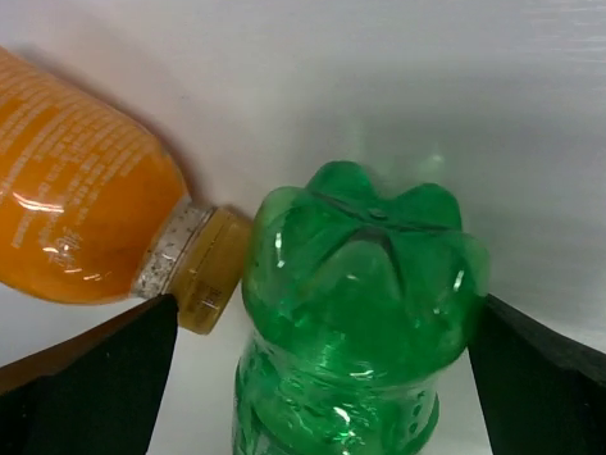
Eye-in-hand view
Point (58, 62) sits 19 cm from the camera.
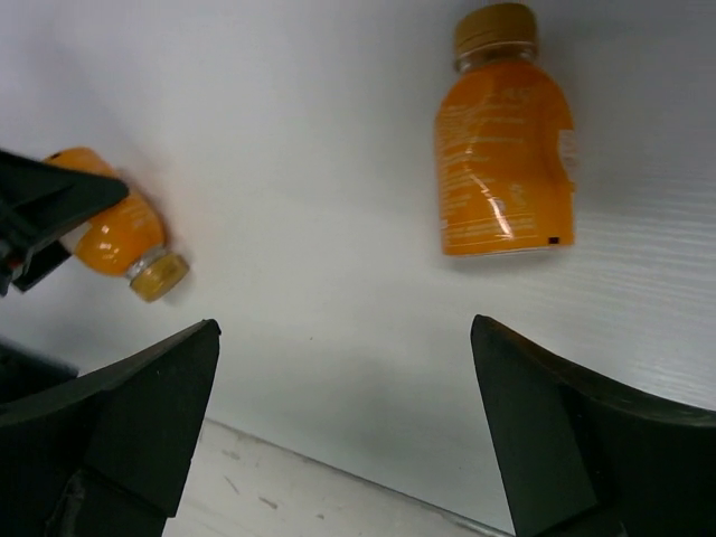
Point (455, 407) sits 28 cm from the camera.
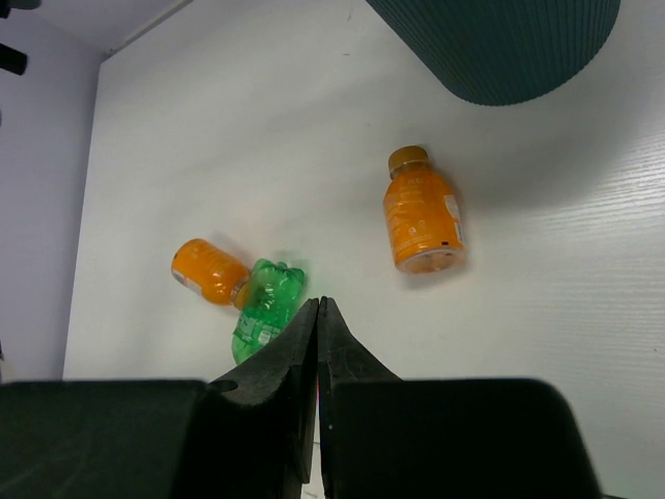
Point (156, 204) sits 67 cm from the camera.
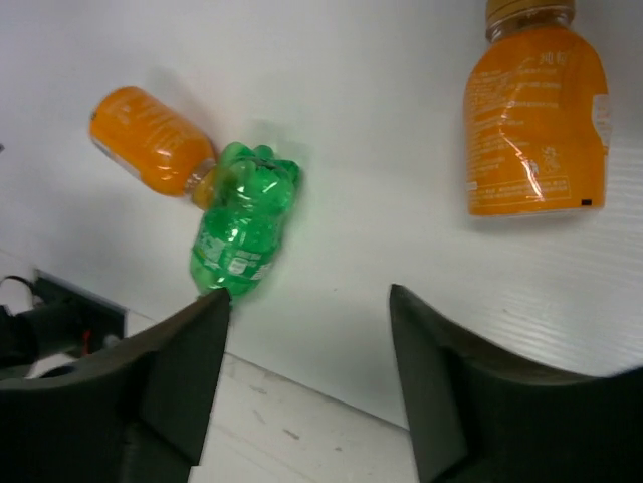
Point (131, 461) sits 7 cm from the camera.
